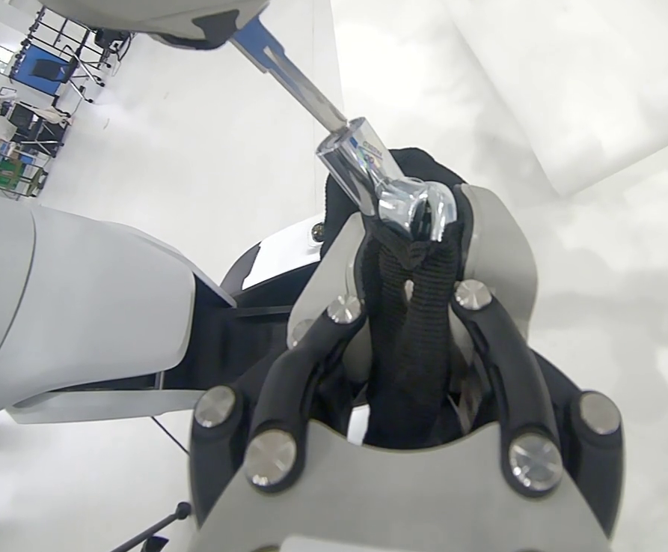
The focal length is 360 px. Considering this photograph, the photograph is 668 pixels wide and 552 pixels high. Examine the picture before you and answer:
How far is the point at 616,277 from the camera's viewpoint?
19.8 centimetres

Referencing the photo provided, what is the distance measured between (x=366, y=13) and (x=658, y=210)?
40.2cm

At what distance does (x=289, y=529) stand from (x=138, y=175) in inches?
127.84

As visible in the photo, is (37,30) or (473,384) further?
(37,30)

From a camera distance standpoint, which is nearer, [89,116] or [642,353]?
[642,353]

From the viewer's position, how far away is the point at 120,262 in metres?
0.447

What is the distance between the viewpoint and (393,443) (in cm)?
10.0

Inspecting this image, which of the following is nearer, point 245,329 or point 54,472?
point 245,329

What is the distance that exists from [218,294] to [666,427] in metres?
0.733

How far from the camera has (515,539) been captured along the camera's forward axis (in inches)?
2.10

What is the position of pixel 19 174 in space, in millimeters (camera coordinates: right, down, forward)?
(-3865, -1226, 4629)

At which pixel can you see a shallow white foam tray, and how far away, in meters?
(627, 32), 0.200 meters

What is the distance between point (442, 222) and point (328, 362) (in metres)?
0.047

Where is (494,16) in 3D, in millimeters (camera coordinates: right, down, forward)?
(142, -230, 270)

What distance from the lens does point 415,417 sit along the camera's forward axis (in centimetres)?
9.9

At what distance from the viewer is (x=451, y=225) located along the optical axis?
0.314 ft

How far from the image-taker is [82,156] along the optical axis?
4.055 m

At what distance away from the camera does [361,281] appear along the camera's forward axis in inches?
3.89

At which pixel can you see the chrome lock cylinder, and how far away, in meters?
(358, 159), 0.095 meters
